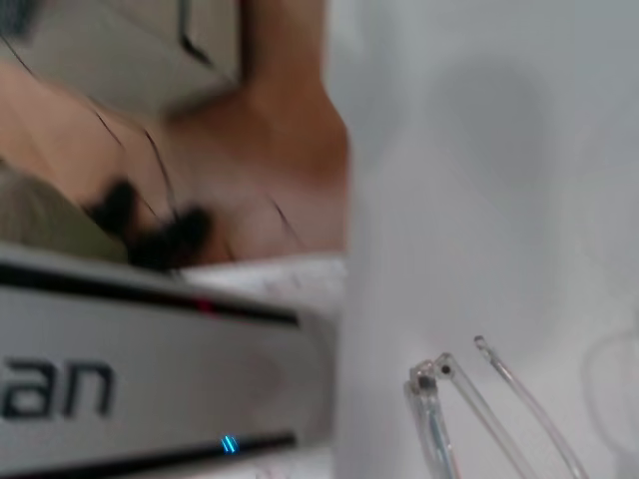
What's the camera depth reading for the surface at (117, 137) (feet)? Roughly is fine.
5
the depth at the surface at (278, 30) (feet)? Roughly is fine.
4
Which is closer to where the photo was taken from, the surface at (301, 57) or the surface at (534, 199)?
surface at (534, 199)
Which is farther away in this picture, the surface at (141, 225) or the surface at (35, 401)?
surface at (141, 225)
